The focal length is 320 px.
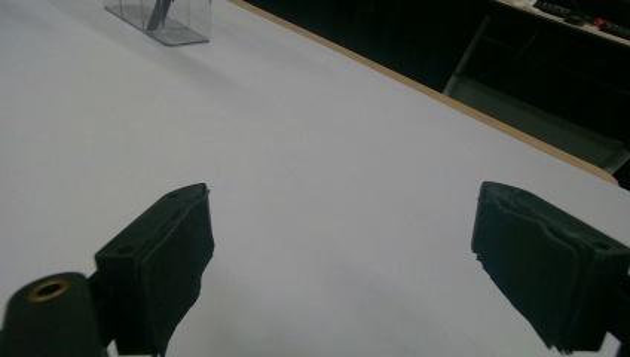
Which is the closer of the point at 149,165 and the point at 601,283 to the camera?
the point at 601,283

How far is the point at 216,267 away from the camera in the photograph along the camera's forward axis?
6.34 inches

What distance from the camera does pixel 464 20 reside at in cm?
145.2

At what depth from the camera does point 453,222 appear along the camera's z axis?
23.4 cm

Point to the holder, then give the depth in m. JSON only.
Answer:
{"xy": [159, 23], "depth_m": 0.338}

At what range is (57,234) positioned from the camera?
15.3 centimetres

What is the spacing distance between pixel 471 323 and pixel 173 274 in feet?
0.54

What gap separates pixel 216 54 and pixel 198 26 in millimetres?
39

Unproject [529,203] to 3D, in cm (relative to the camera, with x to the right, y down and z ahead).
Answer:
(5.3, 0.6, 7.9)

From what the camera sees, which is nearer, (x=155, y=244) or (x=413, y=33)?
(x=155, y=244)

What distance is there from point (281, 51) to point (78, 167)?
0.978 feet

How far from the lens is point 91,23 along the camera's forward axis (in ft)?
1.13

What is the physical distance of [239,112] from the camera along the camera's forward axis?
0.28 metres

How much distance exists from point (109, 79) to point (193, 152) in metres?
0.12

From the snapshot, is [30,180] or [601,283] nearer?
[601,283]

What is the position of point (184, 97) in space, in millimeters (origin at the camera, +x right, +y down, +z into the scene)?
(-111, -69, 277)

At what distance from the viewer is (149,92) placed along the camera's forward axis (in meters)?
0.27

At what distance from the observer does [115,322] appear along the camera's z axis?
2.46 inches
